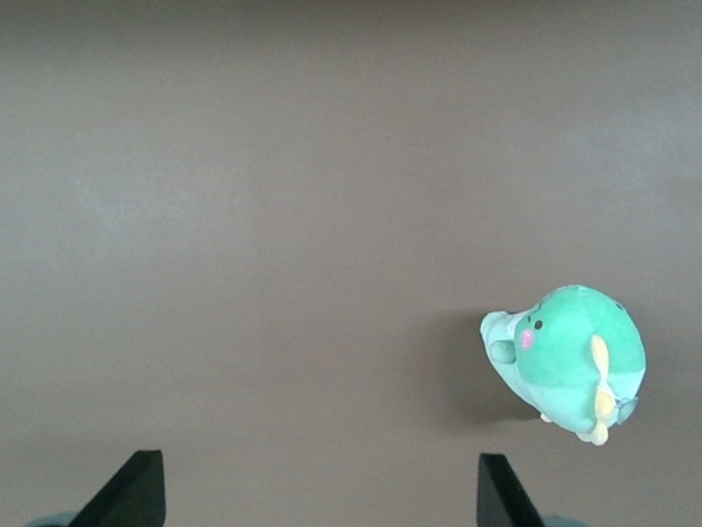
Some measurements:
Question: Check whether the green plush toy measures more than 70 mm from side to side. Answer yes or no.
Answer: yes

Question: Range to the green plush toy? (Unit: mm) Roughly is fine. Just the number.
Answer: 426

